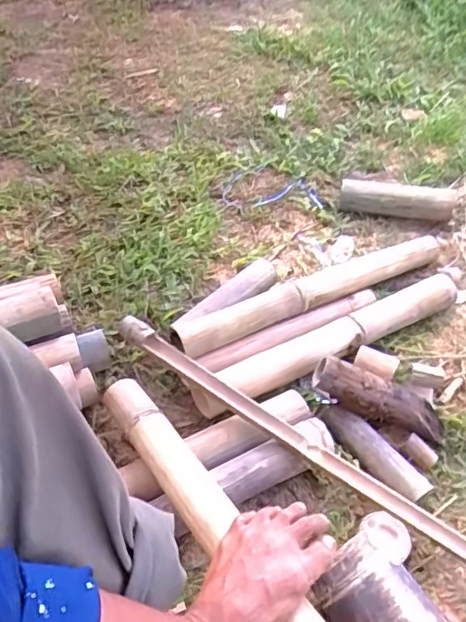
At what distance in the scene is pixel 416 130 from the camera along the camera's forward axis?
1.402m

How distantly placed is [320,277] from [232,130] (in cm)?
58.3

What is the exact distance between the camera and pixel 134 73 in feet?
5.068

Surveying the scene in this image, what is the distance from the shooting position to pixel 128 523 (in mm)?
401

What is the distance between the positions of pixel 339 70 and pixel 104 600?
1.558 metres

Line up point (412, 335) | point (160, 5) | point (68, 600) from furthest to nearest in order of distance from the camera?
point (160, 5), point (412, 335), point (68, 600)

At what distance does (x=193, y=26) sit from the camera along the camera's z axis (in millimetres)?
1757

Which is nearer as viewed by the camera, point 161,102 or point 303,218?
point 303,218

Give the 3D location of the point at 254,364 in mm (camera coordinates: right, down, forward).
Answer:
(33, 85, 881)

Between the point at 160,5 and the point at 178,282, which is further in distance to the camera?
the point at 160,5

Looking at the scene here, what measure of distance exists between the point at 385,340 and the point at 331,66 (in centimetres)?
96.7

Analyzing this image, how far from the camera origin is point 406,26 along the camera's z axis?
1786mm

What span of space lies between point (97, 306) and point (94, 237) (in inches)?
6.71

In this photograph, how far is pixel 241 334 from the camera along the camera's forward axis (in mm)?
912

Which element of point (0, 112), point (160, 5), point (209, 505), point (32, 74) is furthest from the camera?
point (160, 5)

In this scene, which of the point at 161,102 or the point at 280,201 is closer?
the point at 280,201

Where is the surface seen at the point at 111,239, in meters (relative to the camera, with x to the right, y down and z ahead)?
(-0.236, -0.138, 1.082)

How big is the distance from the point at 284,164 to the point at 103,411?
730 millimetres

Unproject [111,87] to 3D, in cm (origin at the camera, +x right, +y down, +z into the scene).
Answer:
(-32.1, -59.0, 147.8)

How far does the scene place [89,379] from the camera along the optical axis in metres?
0.850

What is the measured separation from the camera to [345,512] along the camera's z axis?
779 mm

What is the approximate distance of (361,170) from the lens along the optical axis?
133.7 centimetres

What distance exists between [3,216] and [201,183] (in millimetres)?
419
